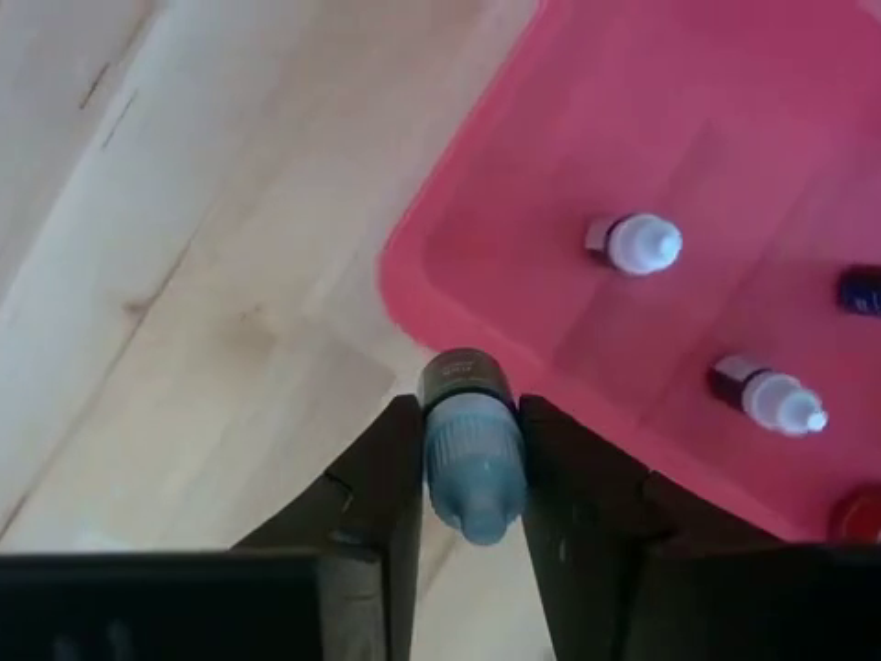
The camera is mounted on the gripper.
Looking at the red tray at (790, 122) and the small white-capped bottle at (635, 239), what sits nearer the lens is the small white-capped bottle.
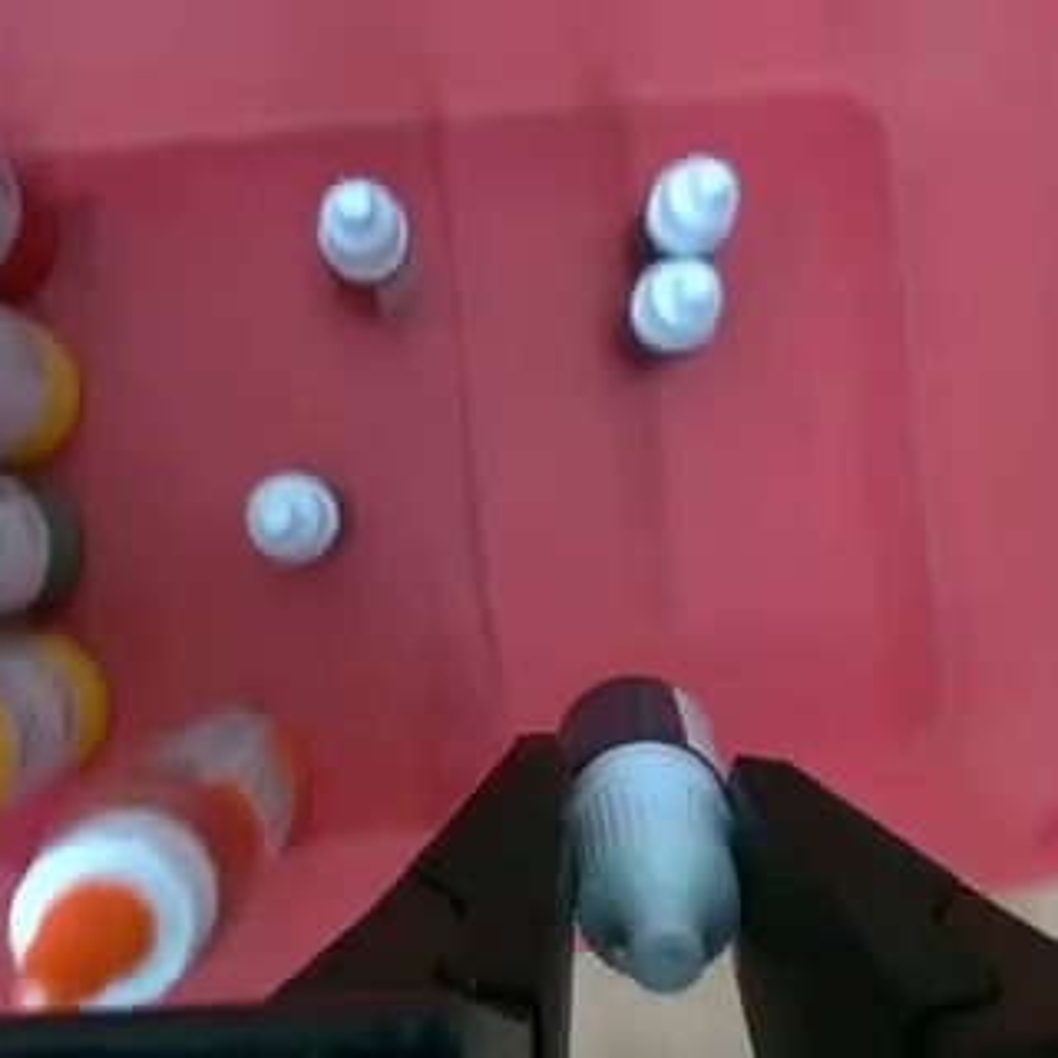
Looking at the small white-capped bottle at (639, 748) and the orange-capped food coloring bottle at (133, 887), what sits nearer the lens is the small white-capped bottle.
